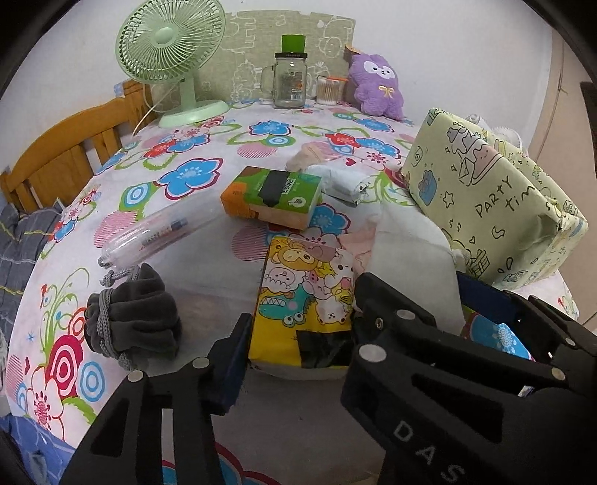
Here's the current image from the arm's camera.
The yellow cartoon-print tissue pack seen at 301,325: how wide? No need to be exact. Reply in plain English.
The width across the yellow cartoon-print tissue pack seen at 301,325 works out to 5cm.
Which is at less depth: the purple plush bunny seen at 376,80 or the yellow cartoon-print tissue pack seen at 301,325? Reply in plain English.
Out of the purple plush bunny seen at 376,80 and the yellow cartoon-print tissue pack seen at 301,325, closest to the camera is the yellow cartoon-print tissue pack.
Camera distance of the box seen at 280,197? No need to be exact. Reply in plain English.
The camera depth at the box seen at 280,197 is 16cm.
